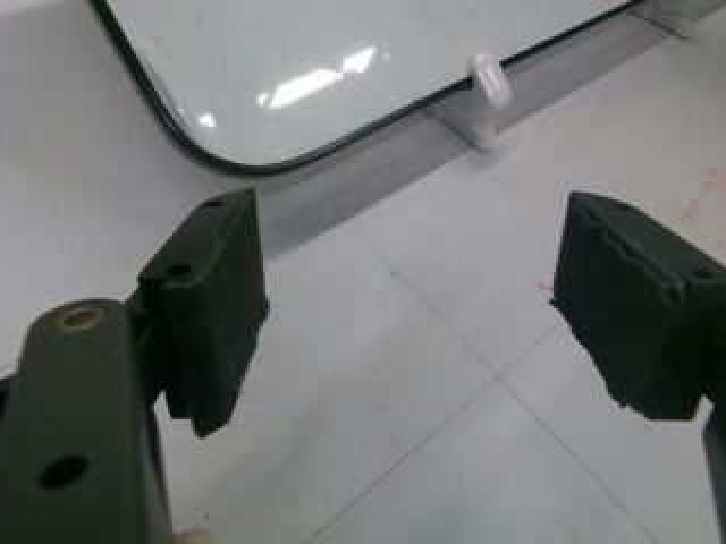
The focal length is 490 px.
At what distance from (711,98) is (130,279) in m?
0.286

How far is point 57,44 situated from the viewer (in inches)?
9.38

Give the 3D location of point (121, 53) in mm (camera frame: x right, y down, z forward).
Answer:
(-67, -60, 138)

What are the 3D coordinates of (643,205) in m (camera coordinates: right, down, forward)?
(0.118, -0.028, 0.201)

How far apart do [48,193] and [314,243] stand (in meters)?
0.101

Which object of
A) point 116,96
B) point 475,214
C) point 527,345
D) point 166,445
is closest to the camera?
point 166,445

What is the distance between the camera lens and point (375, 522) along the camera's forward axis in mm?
128

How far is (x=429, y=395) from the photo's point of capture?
14.9 centimetres

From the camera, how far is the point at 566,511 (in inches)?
5.20

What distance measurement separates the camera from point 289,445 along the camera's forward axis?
13.9 cm

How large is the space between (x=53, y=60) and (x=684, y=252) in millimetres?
266

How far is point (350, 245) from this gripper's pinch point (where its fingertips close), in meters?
0.074

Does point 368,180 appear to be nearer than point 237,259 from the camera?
No

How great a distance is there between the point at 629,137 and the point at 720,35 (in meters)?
0.133

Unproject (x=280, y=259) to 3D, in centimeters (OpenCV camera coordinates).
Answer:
(-2.9, -0.4, 17.5)

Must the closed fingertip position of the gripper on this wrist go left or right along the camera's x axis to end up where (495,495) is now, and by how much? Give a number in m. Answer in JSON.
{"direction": "right", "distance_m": 0.028}

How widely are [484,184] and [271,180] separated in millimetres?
87

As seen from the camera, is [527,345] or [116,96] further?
[116,96]

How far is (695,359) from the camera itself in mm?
78

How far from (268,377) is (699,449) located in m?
0.132

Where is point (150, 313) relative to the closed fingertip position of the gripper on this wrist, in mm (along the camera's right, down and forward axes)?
(-43, 11, -28)

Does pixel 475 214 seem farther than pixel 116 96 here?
No

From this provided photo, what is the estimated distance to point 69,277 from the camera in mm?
167

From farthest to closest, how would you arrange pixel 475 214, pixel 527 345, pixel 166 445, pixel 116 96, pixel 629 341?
pixel 116 96, pixel 475 214, pixel 527 345, pixel 166 445, pixel 629 341

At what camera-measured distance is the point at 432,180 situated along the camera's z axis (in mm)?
202

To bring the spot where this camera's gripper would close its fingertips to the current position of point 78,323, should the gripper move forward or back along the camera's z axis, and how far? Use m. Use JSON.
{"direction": "back", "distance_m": 0.032}

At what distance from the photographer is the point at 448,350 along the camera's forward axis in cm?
15.9
